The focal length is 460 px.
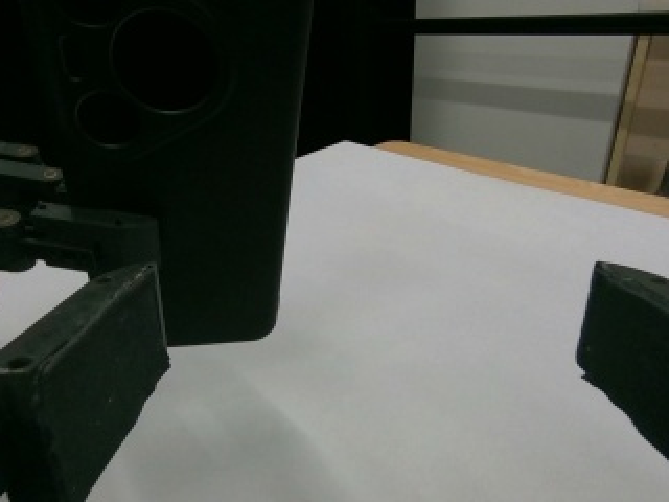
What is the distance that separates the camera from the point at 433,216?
1.379 feet

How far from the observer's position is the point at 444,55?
1613 mm

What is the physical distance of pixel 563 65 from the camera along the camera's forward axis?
1.335m

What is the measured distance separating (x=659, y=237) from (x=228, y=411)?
34.6 centimetres

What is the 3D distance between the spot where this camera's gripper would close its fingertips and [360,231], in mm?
296

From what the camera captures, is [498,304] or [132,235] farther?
[498,304]

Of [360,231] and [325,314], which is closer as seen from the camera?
[325,314]

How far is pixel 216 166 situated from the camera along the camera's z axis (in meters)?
0.152

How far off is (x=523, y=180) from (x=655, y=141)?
1.044 m

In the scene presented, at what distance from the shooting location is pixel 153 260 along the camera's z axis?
0.161m

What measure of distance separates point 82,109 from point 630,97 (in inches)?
58.60

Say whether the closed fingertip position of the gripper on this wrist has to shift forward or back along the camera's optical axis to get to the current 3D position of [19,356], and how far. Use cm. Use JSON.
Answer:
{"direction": "back", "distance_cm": 5.4}

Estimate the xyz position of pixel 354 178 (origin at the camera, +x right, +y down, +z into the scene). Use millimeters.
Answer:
(23, -82, 520)

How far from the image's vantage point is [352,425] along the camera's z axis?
22.6 centimetres

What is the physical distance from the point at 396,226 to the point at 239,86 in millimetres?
284

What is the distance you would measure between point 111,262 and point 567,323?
0.840ft

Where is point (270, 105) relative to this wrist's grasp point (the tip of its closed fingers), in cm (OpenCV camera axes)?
(-2.8, -5.2, 3.0)

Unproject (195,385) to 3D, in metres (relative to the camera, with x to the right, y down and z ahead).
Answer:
(-0.079, 0.077, 0.257)

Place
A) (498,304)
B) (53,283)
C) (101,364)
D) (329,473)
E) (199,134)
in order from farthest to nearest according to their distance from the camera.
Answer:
(53,283) > (498,304) > (329,473) > (199,134) > (101,364)

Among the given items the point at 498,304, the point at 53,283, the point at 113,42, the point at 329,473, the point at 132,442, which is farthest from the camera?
the point at 53,283

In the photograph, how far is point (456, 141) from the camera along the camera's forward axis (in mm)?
1708

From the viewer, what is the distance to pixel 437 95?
169.3 cm

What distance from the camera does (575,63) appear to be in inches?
51.57

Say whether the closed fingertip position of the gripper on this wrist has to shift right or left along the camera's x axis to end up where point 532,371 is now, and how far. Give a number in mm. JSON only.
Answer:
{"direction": "right", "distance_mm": 100}

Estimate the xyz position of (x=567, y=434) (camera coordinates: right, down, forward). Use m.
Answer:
(0.109, 0.086, 0.212)

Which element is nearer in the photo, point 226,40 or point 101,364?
point 101,364
